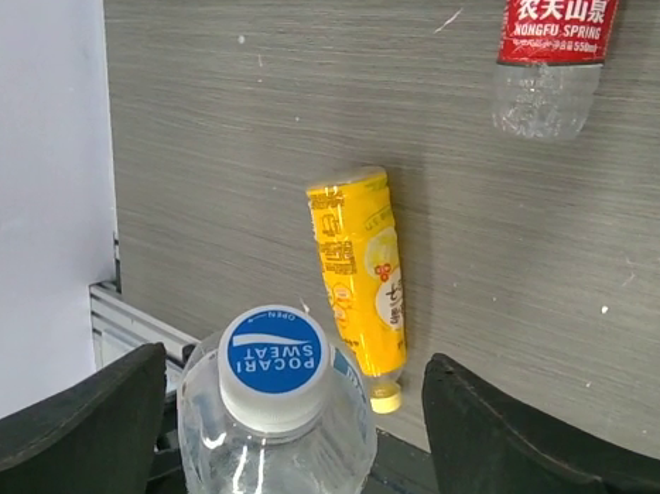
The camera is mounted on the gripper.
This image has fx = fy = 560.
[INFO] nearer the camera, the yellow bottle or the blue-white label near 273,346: blue-white label
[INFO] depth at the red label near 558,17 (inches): 12
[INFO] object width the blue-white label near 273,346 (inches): 1
